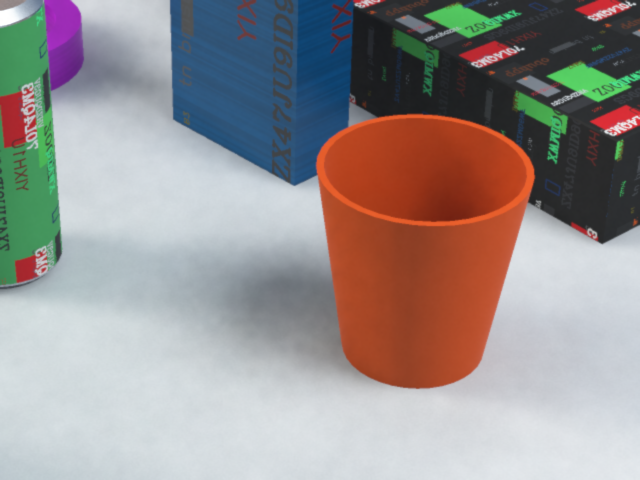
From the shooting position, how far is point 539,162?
0.781m

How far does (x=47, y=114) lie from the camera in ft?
2.281

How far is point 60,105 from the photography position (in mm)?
869

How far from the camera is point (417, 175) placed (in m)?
0.695

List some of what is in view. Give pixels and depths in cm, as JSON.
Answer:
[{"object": "cup", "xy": [420, 270], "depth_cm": 62.9}]

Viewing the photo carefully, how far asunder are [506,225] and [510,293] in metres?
0.107

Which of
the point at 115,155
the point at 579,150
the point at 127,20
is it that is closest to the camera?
the point at 579,150

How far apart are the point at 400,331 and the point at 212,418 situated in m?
0.083

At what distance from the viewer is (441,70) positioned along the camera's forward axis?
2.666ft

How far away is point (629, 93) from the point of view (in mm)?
775

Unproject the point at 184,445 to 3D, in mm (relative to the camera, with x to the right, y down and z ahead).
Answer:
(-53, 81, 640)

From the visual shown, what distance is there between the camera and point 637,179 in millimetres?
762

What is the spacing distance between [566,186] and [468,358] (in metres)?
0.136

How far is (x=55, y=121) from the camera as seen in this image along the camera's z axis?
854 mm

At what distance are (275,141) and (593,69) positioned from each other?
159 millimetres

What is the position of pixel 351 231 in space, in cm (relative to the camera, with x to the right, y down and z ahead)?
(1.2, -0.3, 63.2)

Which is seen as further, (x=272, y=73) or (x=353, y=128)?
(x=272, y=73)

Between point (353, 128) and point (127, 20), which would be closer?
point (353, 128)
